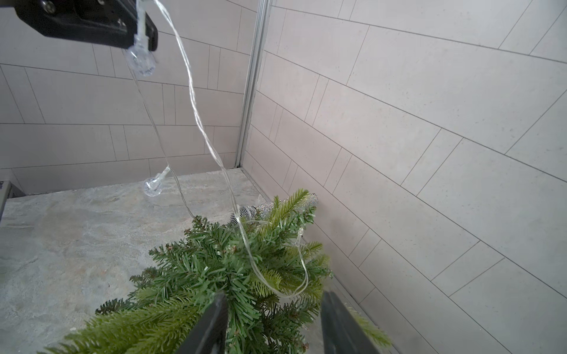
[request] Using depth, how far is the surface at (408, 148) from the surface at (161, 60) (centimeters)?
[reply] approx. 72.9 centimeters
[request] Calculate the distance from the surface at (288, 115) to the surface at (401, 150). [centimeters]
[reply] approx. 37.8 centimeters
[request] Find the depth of the surface at (408, 148). [centimeters]
[reply] approx. 42.1 centimeters
[request] Which object has the greater depth, the surface at (138, 129) or the surface at (484, 225)?
[reply] the surface at (138, 129)
[request] How far off is the surface at (61, 291) from the surface at (138, 129) (centimeters)?
[reply] approx. 47.9 centimeters
[request] Camera distance of the surface at (61, 291) (centimeters)?
[reply] approx. 41.6 centimeters
[request] Compute the depth of the surface at (161, 60) in camera coordinates. [centimeters]
[reply] approx. 61.7 centimeters
